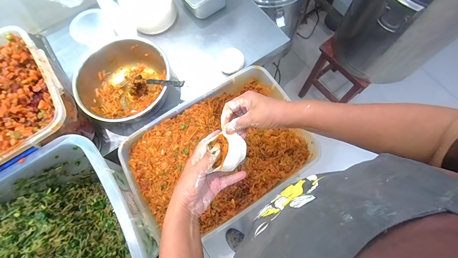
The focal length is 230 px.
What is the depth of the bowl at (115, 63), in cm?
61.7
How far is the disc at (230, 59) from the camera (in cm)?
66.6
